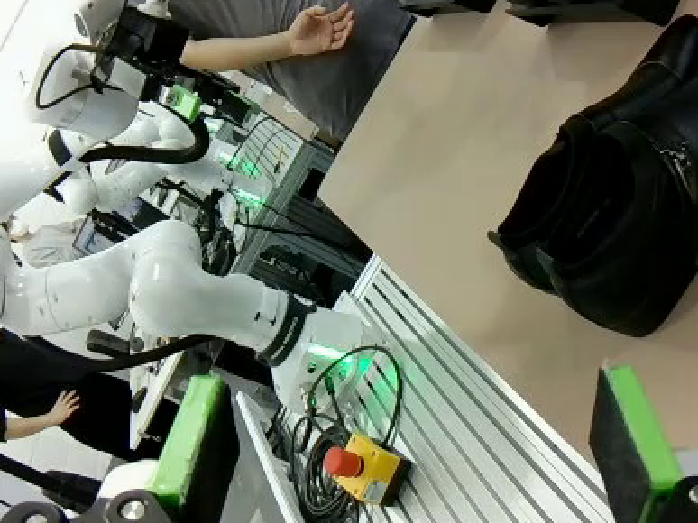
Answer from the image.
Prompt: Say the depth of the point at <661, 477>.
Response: Estimated at 9.6 cm.

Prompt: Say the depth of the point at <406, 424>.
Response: Estimated at 90.9 cm.

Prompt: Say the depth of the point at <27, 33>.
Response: Estimated at 324.3 cm.

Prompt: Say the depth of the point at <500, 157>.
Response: Estimated at 73.1 cm.

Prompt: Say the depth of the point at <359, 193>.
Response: Estimated at 105.5 cm.

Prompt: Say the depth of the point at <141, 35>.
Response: Estimated at 65.1 cm.

